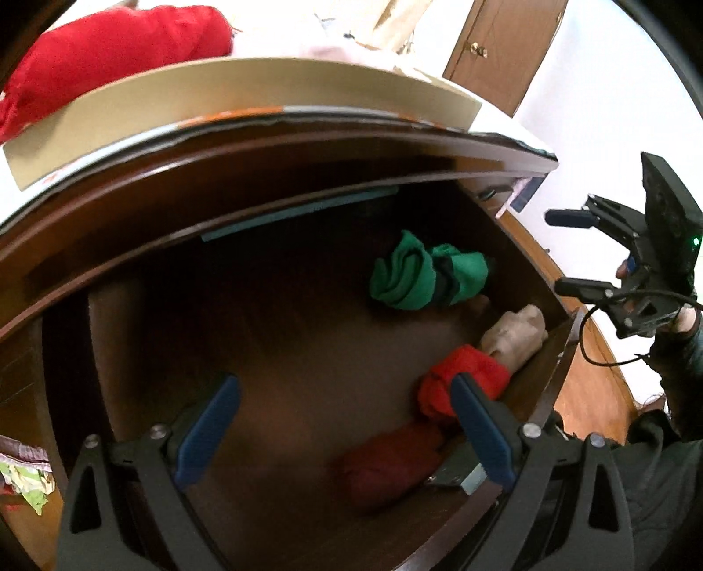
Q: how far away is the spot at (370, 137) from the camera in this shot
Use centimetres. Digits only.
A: 13.1
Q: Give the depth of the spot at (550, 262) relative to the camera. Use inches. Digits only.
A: 52.9
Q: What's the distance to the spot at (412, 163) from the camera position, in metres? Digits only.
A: 0.175
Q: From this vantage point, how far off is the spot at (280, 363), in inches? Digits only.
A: 7.0
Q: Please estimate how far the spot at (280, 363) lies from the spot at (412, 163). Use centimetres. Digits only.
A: 17.1
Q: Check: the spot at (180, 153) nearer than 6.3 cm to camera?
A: no
